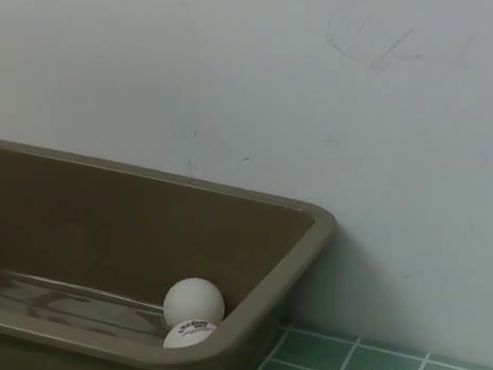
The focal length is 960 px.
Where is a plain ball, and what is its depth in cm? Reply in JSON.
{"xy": [191, 296], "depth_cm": 61.1}
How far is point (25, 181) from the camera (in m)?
0.688
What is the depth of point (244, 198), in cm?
63.4
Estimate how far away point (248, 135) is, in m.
0.634
